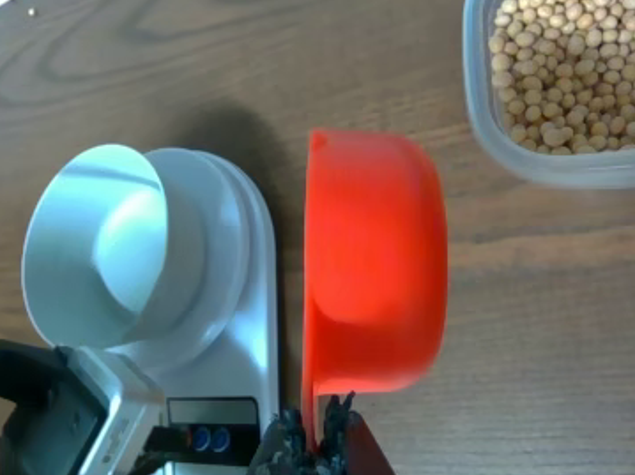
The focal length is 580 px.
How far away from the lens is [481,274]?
0.293 metres

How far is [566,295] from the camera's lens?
27.2 centimetres

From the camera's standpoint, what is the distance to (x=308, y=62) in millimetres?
376

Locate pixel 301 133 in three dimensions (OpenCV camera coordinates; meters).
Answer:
(-0.010, -0.066, 0.366)

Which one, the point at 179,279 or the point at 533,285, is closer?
the point at 533,285

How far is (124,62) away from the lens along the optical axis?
46.7 cm

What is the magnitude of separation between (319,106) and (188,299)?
0.145 m

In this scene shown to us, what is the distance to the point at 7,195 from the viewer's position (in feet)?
1.674

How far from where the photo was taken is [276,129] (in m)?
0.377

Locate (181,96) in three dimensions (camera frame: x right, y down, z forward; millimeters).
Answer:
(-101, -105, 428)

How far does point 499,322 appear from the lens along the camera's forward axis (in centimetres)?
28.3

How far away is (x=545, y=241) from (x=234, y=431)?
195mm

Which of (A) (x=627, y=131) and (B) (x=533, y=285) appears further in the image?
(B) (x=533, y=285)

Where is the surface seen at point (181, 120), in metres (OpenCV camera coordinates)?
(-0.100, -0.086, 0.422)

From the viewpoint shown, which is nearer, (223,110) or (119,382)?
(119,382)

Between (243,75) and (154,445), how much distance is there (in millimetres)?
249

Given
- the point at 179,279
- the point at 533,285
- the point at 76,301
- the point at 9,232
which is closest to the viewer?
the point at 533,285

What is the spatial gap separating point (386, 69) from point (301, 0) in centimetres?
9.0

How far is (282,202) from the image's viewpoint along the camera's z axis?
1.186 ft

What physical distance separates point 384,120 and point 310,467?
282 millimetres

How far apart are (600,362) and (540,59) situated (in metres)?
0.136

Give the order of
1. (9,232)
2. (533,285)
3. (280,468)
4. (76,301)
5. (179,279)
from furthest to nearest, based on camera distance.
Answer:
(9,232) → (76,301) → (179,279) → (533,285) → (280,468)

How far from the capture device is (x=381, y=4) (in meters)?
0.359
